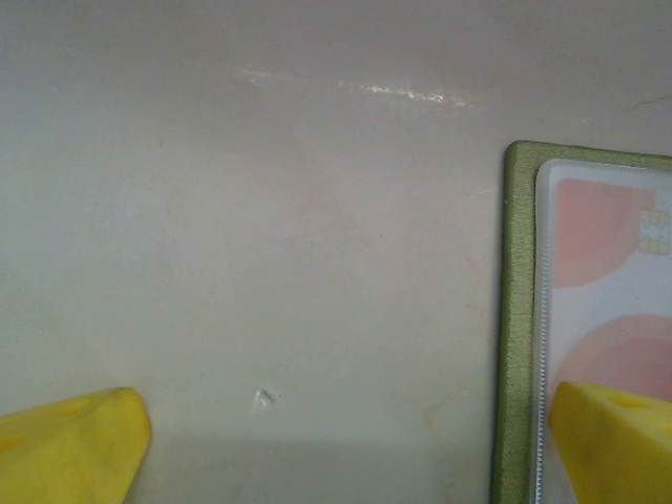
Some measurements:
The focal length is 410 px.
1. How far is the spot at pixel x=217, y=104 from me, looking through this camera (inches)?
4.0 inches
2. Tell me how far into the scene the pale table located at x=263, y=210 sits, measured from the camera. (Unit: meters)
0.101 meters
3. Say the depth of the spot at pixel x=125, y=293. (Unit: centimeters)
9.6 centimeters
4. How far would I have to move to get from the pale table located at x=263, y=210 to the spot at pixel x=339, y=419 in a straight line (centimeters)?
5.4 centimeters
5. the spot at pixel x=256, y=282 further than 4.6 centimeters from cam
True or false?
True
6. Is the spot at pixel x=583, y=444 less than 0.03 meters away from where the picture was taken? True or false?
False
